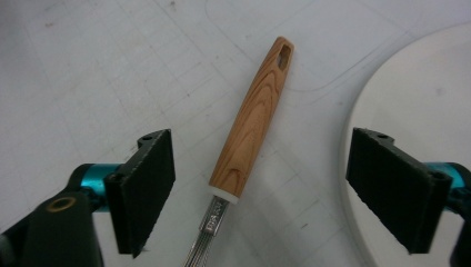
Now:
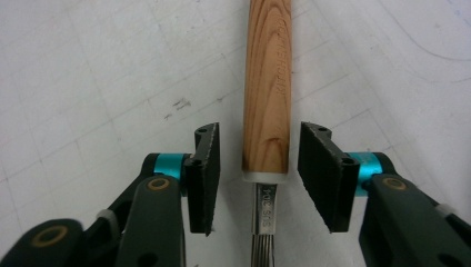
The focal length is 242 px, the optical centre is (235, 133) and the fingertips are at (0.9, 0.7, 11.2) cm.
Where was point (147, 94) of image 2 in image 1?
[111, 145]
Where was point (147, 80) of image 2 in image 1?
[111, 136]
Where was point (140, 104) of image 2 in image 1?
[106, 153]
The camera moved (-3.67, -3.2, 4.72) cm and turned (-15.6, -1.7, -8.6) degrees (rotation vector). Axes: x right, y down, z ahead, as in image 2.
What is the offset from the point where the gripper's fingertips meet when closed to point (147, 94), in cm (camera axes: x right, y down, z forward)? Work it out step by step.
Match in image 1: (111, 145)
Lens distortion: small
Without the rotation = (111, 145) rotated by (15.6, 1.7, 8.6) degrees = (120, 60)
Parallax in y = 60 − 94 = -34 px
Pixels from centre = 60 − 133 = -73 px
Depth = (focal length × move down − pixels from centre × move ahead) / parallax = (242 × (-3.2) − (-73) × 4.72) / (-34) = (-774.4 − (-344.56)) / (-34) = -429.84 / (-34) = 12.6 cm
Right of the camera = (x − centre x) × depth / focal length = (147 − 235) × 12.6 / 242 = -4.6 cm
Down from the camera = (y − centre y) × depth / focal length = (94 − 133) × 12.6 / 242 = -2.0 cm
From the fingertips = (right, down, depth) − fingertips = (-4.6, -2.0, 12.6) − (0.9, 0.7, 11.2) = (-5.5, -2.7, 1.4) cm
Between the fingers? no
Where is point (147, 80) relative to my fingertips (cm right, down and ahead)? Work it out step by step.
Match in image 1: (111, 136)
Lens distortion: small
Without the rotation = (111, 136) rotated by (15.6, 1.7, 8.6) degrees = (121, 50)
Parallax in y = 50 − 80 = -30 px
Pixels from centre = 50 − 133 = -83 px
Depth = (focal length × move down − pixels from centre × move ahead) / parallax = (242 × (-3.2) − (-83) × 4.72) / (-30) = (-774.4 − (-391.76)) / (-30) = -382.64 / (-30) = 12.8 cm
Right of the camera = (x − centre x) × depth / focal length = (147 − 235) × 12.8 / 242 = -4.7 cm
Down from the camera = (y − centre y) × depth / focal length = (80 − 133) × 12.8 / 242 = -2.8 cm
From the fingertips = (right, down, depth) − fingertips = (-4.7, -2.8, 12.8) − (0.9, 0.7, 11.2) = (-5.6, -3.5, 1.6) cm
Between the fingers? no
